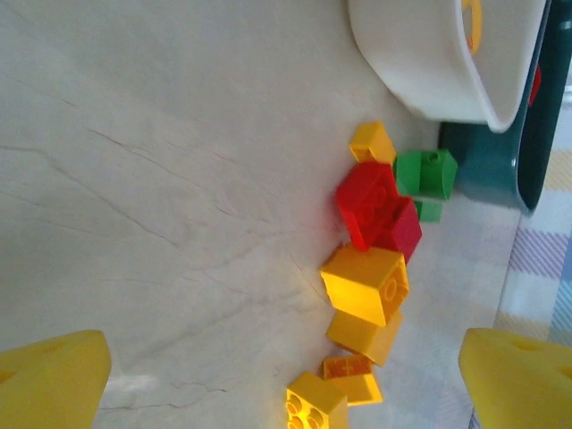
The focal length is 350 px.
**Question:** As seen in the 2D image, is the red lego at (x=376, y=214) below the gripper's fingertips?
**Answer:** No

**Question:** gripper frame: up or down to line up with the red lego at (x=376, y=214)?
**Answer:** Down

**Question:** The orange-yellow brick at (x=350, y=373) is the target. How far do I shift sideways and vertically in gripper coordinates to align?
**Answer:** Right by 4.5 centimeters and down by 12.1 centimeters

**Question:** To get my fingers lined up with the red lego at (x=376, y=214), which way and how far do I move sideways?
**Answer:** Right by 5.9 centimeters

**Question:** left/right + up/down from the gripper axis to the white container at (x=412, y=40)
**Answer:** Right by 6.6 centimeters and up by 7.5 centimeters

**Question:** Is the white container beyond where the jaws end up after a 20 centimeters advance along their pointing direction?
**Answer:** No

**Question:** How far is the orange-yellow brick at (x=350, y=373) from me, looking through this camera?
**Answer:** 22.9 centimeters

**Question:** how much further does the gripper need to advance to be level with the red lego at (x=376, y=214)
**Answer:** 12.7 centimeters

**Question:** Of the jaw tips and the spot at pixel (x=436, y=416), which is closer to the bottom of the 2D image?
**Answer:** The spot at pixel (x=436, y=416)

